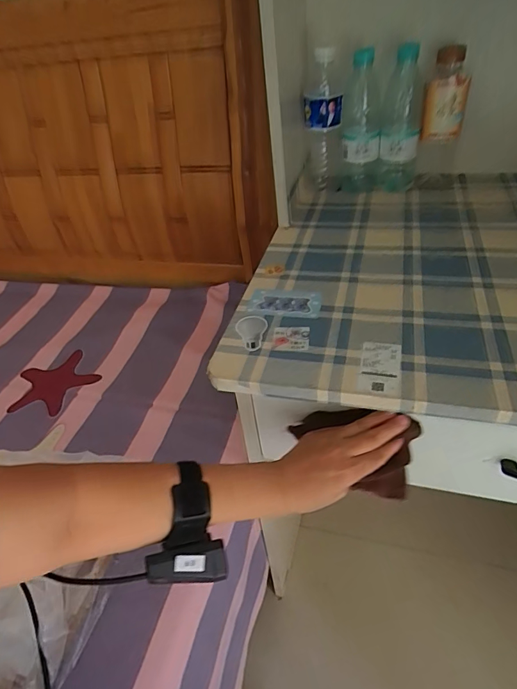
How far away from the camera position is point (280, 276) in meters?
0.571

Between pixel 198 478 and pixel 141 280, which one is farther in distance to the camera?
pixel 141 280

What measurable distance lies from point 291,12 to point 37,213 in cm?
67.3

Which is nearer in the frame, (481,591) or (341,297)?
(341,297)

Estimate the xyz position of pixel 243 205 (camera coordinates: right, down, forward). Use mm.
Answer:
(-31, -279, 844)

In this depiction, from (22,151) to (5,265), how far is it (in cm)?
34.4

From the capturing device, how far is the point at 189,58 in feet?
2.358

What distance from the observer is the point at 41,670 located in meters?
0.433

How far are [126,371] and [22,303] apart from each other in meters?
0.446

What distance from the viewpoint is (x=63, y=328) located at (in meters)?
0.936

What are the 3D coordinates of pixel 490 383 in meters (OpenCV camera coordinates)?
(0.213, 0.036, 0.385)

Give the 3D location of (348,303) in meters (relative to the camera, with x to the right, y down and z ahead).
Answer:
(0.108, -0.049, 0.505)

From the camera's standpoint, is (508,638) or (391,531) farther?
(391,531)

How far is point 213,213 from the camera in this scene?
0.869 meters

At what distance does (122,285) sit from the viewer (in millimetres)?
1046

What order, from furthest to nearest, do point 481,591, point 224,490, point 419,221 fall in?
point 481,591 > point 419,221 > point 224,490

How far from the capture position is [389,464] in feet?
1.392

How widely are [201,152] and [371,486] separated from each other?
0.661 meters

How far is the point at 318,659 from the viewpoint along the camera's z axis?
0.851m

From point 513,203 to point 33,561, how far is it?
0.757m

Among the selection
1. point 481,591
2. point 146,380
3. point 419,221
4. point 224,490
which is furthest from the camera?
point 481,591

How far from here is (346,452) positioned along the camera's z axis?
1.345ft

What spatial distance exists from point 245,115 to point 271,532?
799 millimetres
